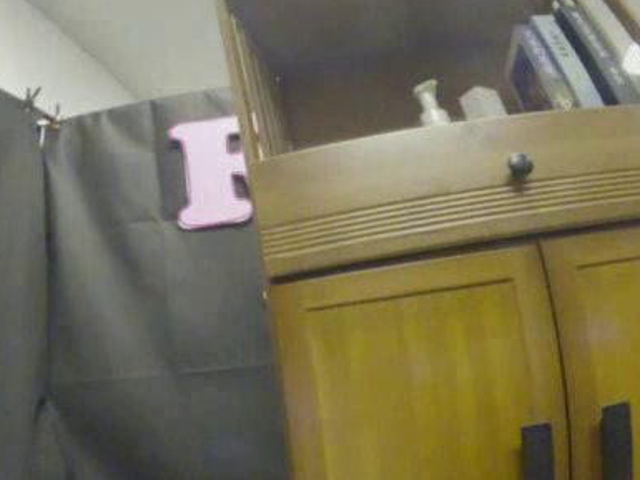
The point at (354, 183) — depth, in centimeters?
about 53.0 cm
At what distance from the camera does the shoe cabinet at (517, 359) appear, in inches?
about 18.4 in
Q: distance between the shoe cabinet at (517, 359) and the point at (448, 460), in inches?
about 4.9 in
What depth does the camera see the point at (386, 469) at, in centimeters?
about 44.6 cm
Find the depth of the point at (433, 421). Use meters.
about 0.456 m
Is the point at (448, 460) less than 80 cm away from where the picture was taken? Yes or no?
yes
